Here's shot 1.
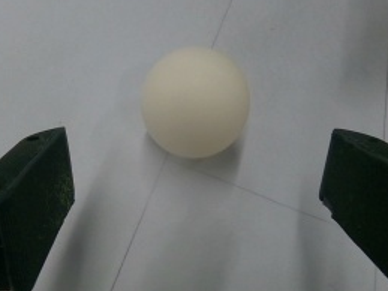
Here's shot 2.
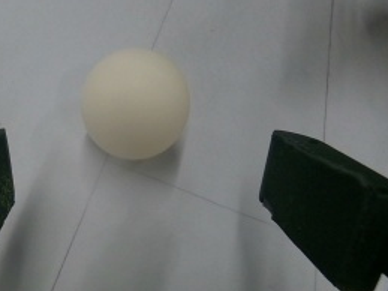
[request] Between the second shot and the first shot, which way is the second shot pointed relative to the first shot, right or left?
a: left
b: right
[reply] b: right
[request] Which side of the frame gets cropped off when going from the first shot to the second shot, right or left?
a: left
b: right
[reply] a: left
